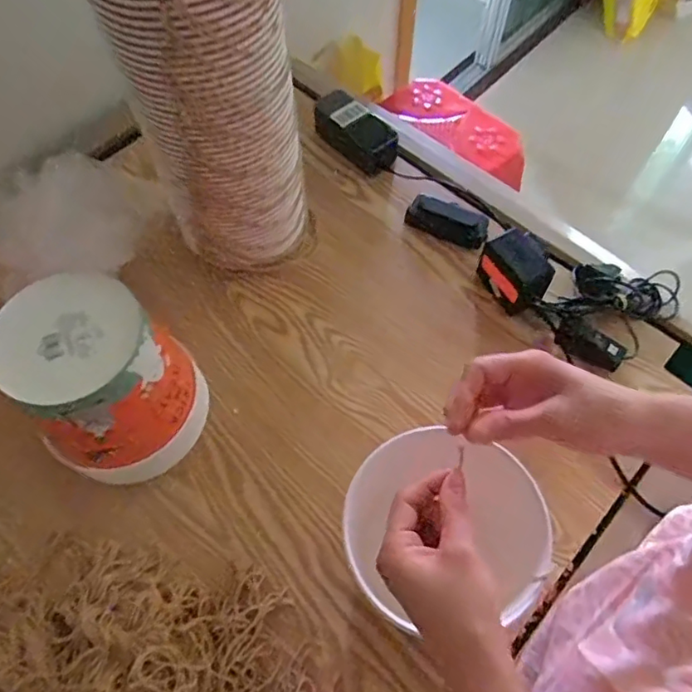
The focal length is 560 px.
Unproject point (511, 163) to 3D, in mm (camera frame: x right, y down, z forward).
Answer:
(317, -348, 1063)

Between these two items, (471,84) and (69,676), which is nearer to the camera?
(69,676)

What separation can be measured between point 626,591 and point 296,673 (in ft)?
0.95

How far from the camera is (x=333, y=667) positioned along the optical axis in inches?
19.98

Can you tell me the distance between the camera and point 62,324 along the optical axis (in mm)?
485

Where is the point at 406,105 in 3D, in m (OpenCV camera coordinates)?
(0.130, -0.511, 1.182)

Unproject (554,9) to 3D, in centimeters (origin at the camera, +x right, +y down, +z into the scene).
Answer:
(78.5, -126.6, 209.1)

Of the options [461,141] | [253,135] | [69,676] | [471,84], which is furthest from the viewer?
[471,84]

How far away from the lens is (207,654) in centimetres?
48.3

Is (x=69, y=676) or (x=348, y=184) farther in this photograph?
(x=348, y=184)

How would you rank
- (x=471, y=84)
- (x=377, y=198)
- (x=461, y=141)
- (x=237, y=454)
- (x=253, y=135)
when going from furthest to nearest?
(x=471, y=84)
(x=461, y=141)
(x=377, y=198)
(x=237, y=454)
(x=253, y=135)

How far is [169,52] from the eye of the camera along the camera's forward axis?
17.86 inches

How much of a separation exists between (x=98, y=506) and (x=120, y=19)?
1.487 ft

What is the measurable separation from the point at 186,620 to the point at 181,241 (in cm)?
43.9

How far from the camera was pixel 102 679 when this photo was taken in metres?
0.45

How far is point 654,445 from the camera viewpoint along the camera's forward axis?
0.35m

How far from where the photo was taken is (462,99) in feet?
3.61

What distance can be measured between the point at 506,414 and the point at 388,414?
272 millimetres

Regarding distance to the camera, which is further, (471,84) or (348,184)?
(471,84)

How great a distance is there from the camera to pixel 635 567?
445mm

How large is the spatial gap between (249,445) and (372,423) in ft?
0.45

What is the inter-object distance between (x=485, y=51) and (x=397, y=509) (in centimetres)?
233.0

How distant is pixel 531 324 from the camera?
2.157 ft
